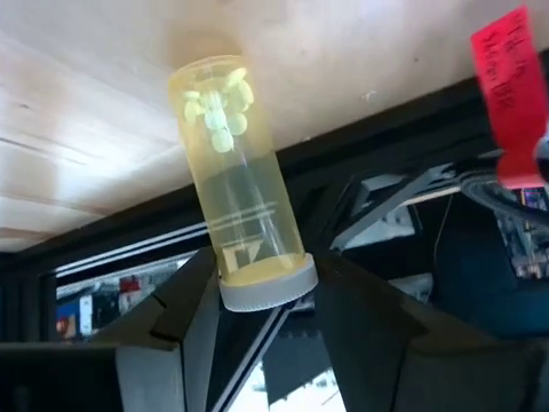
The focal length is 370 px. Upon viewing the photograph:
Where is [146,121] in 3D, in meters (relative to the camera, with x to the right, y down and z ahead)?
(-0.044, -0.029, 0.123)

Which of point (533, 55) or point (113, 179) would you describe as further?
point (113, 179)

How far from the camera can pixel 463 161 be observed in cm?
14.4

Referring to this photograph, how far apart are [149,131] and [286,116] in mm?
50

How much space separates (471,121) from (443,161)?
0.02 metres

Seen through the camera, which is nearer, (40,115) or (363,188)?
(40,115)

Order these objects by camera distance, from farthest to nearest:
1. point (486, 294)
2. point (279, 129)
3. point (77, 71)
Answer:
point (486, 294)
point (279, 129)
point (77, 71)

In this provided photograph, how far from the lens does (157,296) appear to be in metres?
0.07

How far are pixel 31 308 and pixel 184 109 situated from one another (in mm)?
212

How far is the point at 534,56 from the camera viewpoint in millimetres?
101

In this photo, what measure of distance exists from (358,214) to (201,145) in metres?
0.08

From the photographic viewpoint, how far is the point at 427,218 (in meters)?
0.46

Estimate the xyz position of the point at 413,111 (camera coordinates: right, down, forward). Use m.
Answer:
(0.051, -0.035, 0.142)

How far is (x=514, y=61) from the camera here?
4.11 inches

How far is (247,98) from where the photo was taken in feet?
0.34

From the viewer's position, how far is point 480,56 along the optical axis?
110 mm

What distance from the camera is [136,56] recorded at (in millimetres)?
94
